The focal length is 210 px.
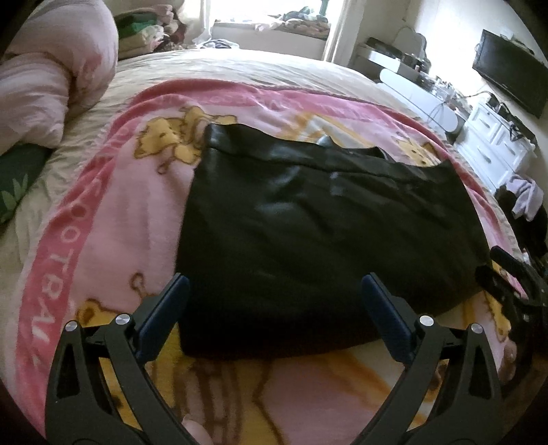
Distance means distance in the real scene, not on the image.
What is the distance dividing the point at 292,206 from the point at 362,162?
13.4 centimetres

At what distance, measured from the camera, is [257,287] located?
151mm

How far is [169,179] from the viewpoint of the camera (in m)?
0.258

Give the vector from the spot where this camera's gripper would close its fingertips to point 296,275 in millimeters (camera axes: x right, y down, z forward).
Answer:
(18, 10, 30)

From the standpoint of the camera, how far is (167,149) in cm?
29.0

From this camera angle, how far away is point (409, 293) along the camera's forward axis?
16.5 centimetres

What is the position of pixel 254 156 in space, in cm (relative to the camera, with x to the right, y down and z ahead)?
(-2.0, -6.5, 21.6)

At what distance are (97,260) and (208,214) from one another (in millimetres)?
148

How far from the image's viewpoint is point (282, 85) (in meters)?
0.569

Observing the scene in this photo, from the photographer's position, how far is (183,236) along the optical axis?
0.529 feet

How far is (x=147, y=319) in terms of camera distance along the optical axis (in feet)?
0.224

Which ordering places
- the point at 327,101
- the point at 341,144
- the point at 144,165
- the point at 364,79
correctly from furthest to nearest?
the point at 364,79, the point at 327,101, the point at 341,144, the point at 144,165

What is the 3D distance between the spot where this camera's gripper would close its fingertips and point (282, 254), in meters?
0.040

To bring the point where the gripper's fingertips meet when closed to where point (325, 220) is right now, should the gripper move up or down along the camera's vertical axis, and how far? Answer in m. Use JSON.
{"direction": "up", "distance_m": 0.032}

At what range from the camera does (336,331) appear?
150 millimetres

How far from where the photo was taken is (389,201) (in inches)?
9.08

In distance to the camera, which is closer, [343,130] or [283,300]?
[283,300]

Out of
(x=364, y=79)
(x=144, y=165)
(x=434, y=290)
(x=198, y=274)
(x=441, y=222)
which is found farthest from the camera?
(x=364, y=79)

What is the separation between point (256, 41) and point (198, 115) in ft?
7.888

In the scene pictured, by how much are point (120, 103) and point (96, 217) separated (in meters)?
0.473

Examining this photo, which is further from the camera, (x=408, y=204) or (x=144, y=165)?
(x=144, y=165)

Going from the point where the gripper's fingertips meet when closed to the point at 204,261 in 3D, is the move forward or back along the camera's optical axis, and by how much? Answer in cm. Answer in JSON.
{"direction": "forward", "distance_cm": 2.3}

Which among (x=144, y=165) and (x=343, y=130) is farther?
(x=343, y=130)

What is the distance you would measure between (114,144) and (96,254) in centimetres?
23.0

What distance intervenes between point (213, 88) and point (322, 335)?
0.584 metres

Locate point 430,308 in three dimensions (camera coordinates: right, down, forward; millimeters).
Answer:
(170, 98, 166)

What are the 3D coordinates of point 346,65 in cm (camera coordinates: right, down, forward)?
(94.0, -195.6, 207.1)
